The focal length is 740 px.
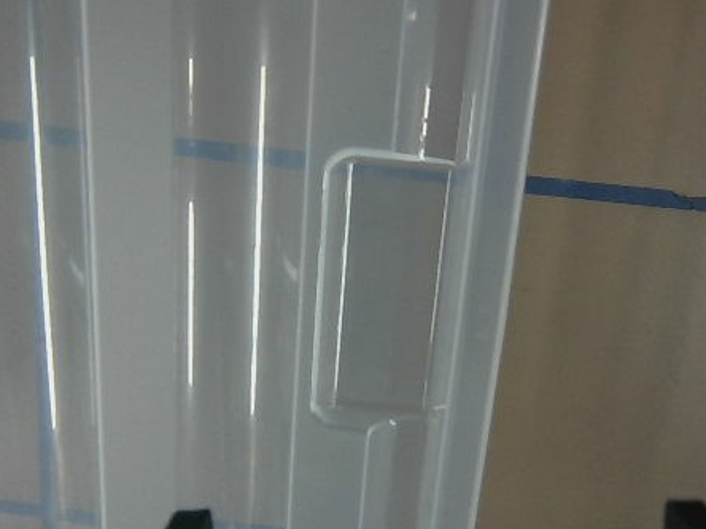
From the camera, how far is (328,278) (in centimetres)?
41.4

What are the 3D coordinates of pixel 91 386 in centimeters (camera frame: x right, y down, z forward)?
(-15.3, 7.2, 44.1)

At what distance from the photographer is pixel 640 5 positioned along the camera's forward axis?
362mm

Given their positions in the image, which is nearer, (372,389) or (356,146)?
(356,146)

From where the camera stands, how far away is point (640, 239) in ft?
1.314

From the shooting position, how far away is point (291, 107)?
384mm

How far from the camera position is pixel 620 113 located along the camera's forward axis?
0.379 meters

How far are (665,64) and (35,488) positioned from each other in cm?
43.9

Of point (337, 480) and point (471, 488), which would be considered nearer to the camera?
point (471, 488)

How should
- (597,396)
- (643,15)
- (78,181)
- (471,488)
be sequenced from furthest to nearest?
(597,396) > (78,181) > (643,15) > (471,488)

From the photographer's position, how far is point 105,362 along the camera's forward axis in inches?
17.17

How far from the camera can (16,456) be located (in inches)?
18.02

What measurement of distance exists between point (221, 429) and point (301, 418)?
0.159ft

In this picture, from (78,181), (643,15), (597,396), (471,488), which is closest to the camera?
(471,488)

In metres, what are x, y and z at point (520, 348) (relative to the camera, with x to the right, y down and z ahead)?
(0.097, 0.049, 0.424)

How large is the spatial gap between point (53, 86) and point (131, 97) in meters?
0.040

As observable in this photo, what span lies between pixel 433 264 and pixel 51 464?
0.264m

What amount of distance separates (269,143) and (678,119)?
21.4 centimetres

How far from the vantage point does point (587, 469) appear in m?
0.449

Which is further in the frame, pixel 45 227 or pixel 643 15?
pixel 45 227

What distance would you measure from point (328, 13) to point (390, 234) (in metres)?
0.119

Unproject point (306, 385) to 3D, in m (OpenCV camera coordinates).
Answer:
(-0.027, 0.071, 0.437)

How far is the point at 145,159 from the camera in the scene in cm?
39.6
